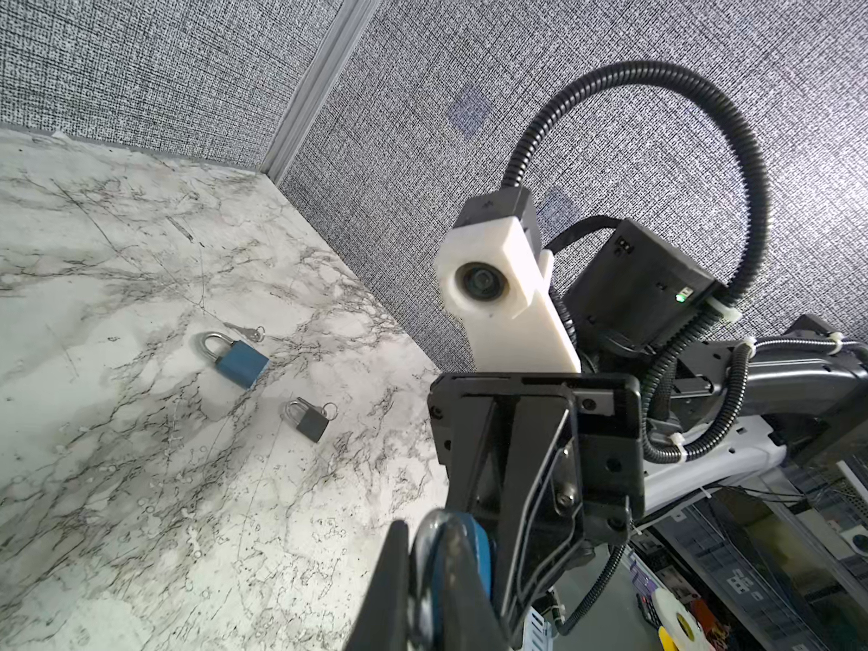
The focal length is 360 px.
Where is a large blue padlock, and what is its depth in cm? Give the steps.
Location: (241, 364)
Edges: (202, 337), (259, 375)
Apparent size = √((259 - 202)² + (375 - 337)²) = 69 px
Physical size ≈ 7.6 cm
Depth = focal length · physical size / apparent size = 360 · 7.6 / 69 = 39.7 cm
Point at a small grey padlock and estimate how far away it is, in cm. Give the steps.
Location: (310, 416)
Edges: (292, 399), (327, 425)
Apparent size = √((327 - 292)² + (425 - 399)²) = 44 px
Physical size ≈ 5.0 cm
Depth = focal length · physical size / apparent size = 360 · 5.0 / 44 = 40.9 cm
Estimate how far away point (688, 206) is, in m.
0.591
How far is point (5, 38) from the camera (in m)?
0.389
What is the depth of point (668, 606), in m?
0.667
